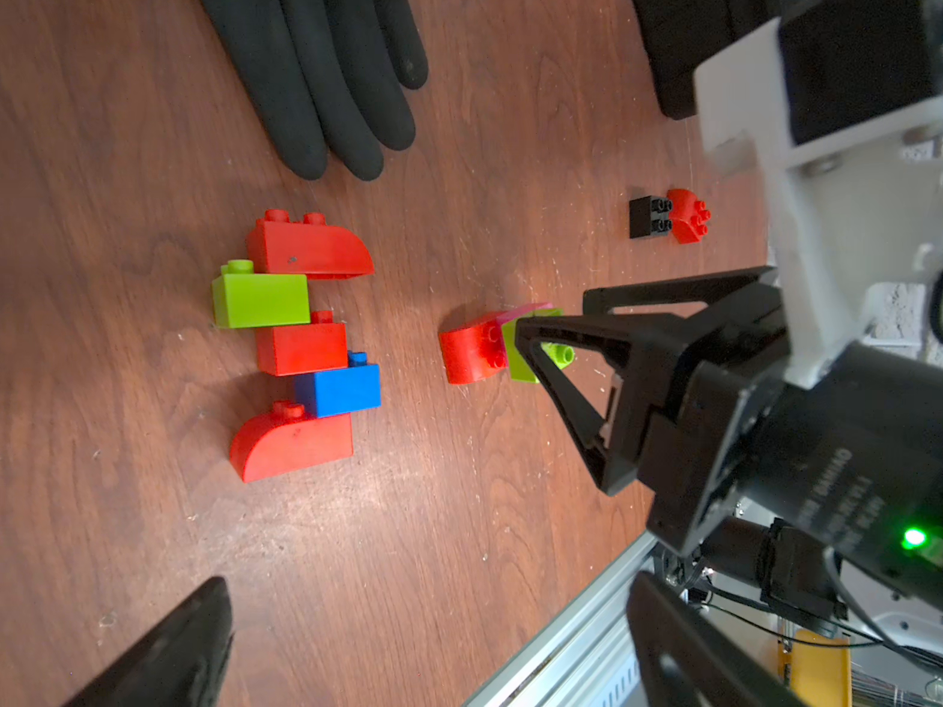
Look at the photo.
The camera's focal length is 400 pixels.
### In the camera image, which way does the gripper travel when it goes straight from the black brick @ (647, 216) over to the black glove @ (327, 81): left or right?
left

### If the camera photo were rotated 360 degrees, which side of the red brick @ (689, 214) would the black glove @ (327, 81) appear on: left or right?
left

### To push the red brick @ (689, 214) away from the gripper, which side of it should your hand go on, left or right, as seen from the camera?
left

